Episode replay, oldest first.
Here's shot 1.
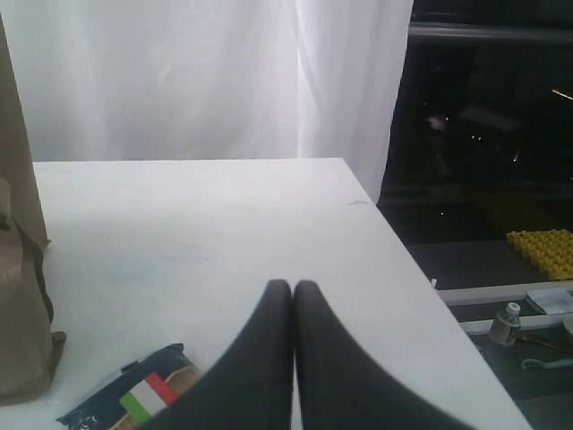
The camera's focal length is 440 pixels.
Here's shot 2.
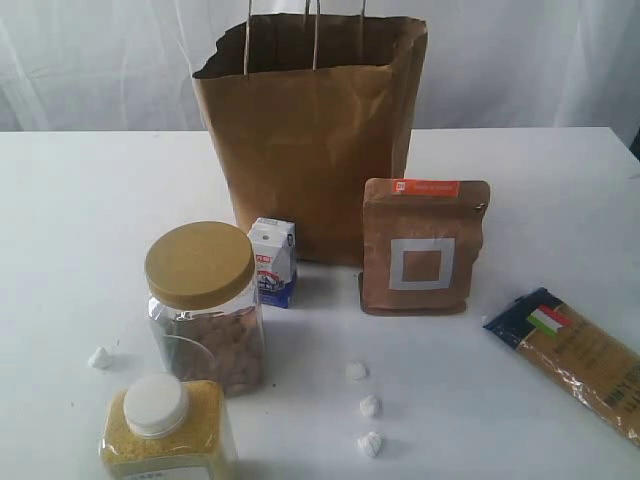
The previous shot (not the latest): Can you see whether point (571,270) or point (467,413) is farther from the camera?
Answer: point (571,270)
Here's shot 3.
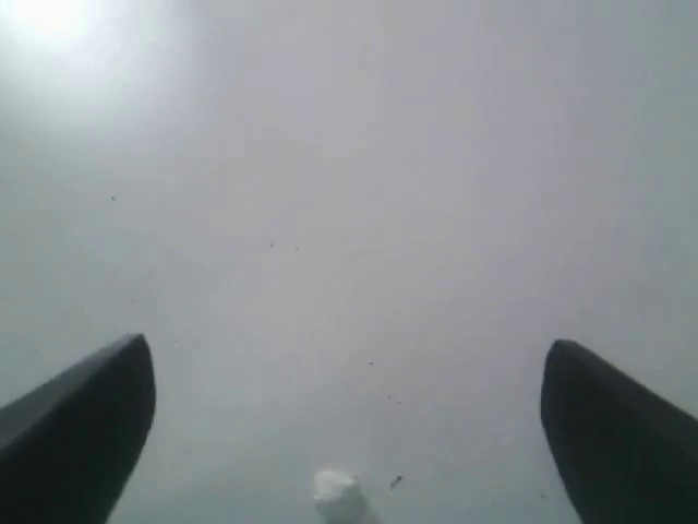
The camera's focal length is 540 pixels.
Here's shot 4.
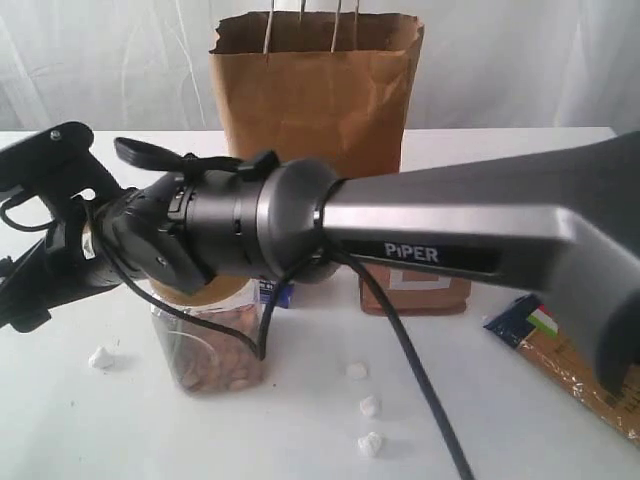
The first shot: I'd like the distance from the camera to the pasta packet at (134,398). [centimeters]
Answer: around 31.7 centimetres
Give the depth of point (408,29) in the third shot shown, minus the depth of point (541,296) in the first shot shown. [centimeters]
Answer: -86.8 centimetres
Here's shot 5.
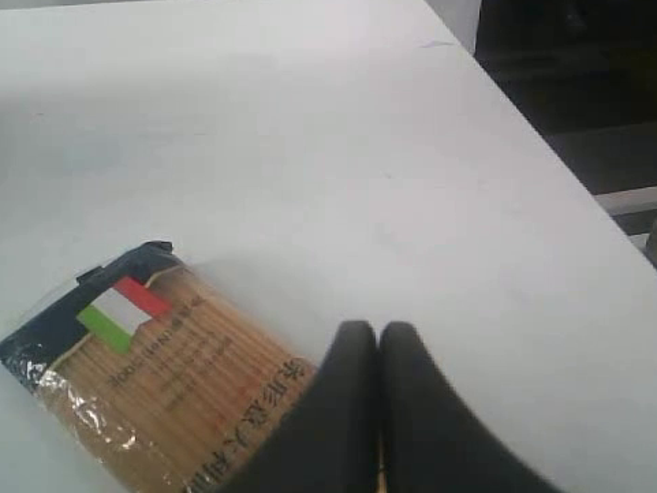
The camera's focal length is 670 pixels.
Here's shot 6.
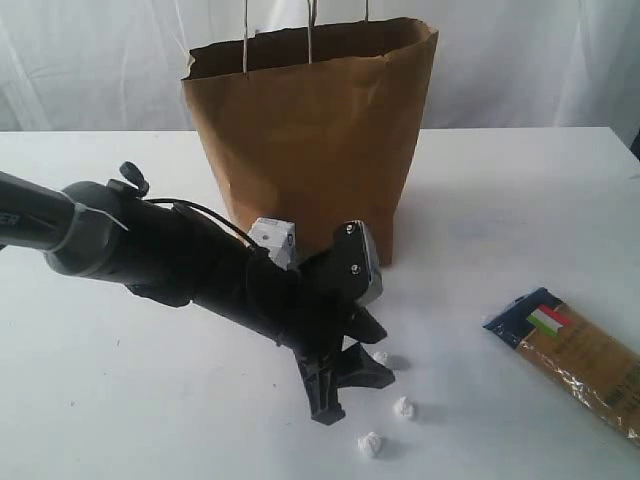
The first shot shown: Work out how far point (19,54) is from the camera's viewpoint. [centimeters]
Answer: around 69.4 centimetres
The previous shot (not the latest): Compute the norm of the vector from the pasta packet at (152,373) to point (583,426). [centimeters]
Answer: around 19.3 centimetres
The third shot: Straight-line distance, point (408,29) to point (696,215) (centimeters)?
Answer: around 22.0 centimetres
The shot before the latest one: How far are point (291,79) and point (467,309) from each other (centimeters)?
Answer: around 28.6 centimetres
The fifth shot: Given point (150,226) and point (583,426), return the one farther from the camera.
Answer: point (150,226)
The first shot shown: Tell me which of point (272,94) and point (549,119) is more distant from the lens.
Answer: point (549,119)
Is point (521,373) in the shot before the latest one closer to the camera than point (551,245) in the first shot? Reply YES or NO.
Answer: YES
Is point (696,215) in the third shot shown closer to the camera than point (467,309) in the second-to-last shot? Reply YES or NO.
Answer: YES
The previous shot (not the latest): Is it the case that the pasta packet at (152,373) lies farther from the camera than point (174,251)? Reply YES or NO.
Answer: NO
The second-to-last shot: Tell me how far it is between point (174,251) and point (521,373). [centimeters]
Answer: around 20.2 centimetres
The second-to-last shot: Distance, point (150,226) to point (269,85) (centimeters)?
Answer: around 19.4 centimetres
